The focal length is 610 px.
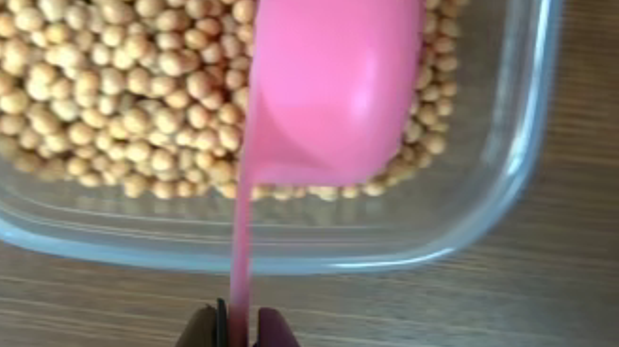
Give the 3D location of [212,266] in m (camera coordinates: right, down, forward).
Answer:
(-0.026, 0.025, 0.163)

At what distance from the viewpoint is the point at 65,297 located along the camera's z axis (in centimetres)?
22.7

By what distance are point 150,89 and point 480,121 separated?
92 millimetres

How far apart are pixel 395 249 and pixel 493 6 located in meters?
0.07

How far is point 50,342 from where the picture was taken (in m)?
0.23

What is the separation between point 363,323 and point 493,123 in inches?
4.43

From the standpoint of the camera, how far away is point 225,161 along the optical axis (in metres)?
0.17

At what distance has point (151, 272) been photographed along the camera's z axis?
0.760 feet

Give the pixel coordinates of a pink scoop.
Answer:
(336,40)

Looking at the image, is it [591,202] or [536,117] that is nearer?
[536,117]

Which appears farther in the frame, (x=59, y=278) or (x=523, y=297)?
(x=523, y=297)

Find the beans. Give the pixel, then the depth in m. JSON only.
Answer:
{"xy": [112, 21], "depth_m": 0.150}

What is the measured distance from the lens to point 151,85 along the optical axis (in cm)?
15.9

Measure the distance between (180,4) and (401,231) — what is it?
3.35 inches

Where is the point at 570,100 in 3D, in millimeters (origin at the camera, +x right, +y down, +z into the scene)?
(99, -29, 246)

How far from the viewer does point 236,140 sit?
170mm

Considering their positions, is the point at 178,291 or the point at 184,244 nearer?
the point at 184,244

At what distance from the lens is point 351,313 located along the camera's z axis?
0.25 m

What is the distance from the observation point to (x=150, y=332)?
23.7 cm
